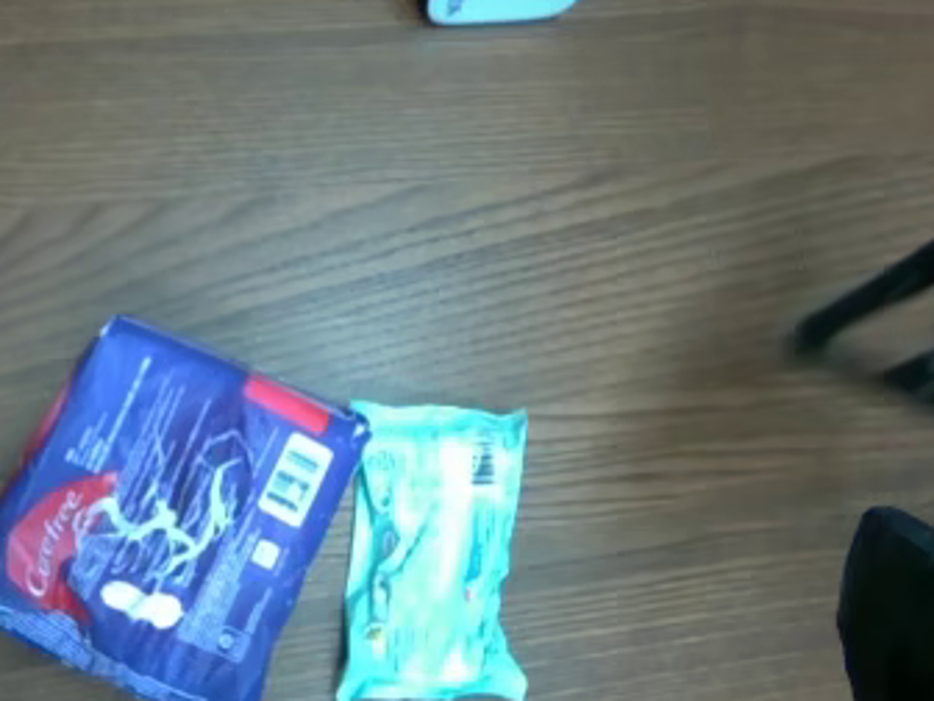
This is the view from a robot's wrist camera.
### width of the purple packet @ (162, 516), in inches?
5

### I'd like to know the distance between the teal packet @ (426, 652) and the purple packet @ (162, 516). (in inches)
5

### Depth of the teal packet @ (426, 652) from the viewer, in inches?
15

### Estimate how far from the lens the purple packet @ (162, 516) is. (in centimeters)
34

